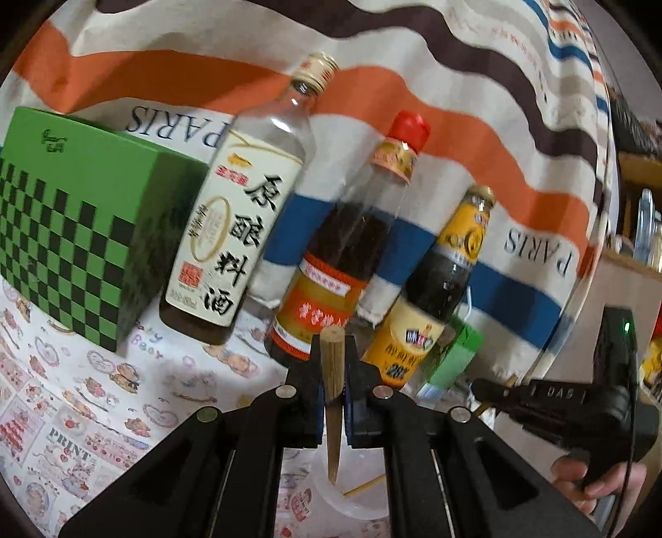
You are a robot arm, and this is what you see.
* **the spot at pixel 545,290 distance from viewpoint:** 22.5cm
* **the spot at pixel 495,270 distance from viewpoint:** 30.5cm
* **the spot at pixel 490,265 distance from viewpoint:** 30.2cm
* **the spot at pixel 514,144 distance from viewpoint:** 22.0cm
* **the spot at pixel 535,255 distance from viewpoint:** 25.7cm
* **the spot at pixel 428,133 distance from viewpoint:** 19.2cm
